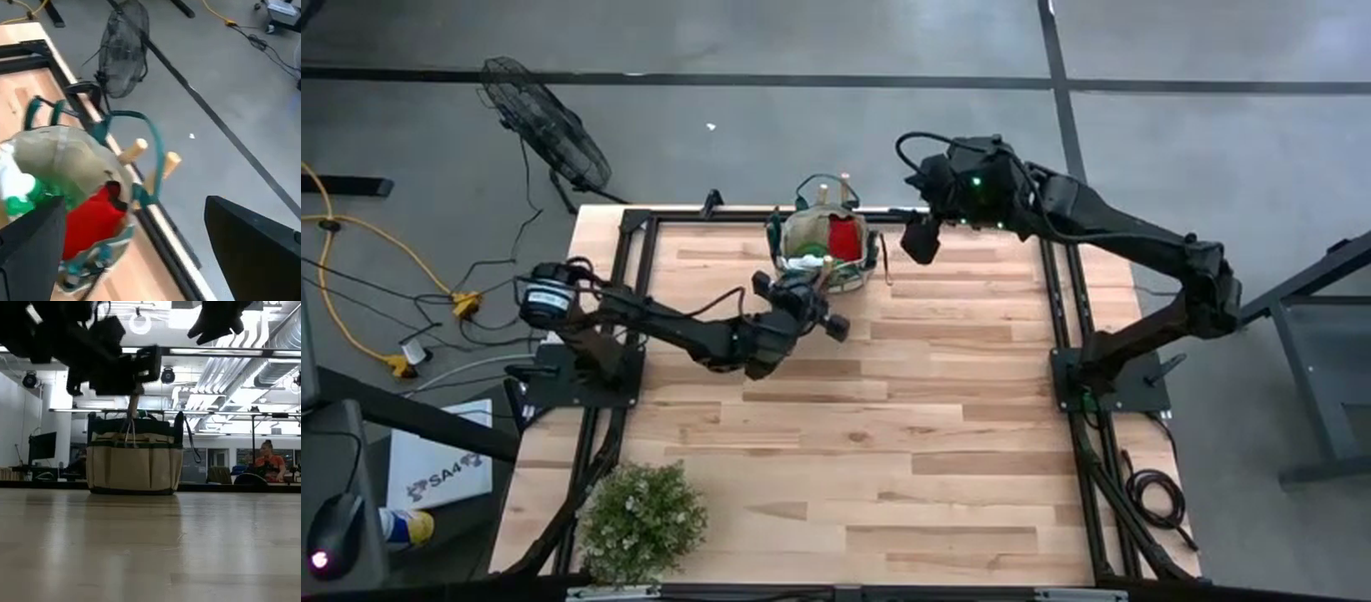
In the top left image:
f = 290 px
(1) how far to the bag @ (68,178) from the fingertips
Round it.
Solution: The bag @ (68,178) lies roughly 0.32 m from the fingertips.
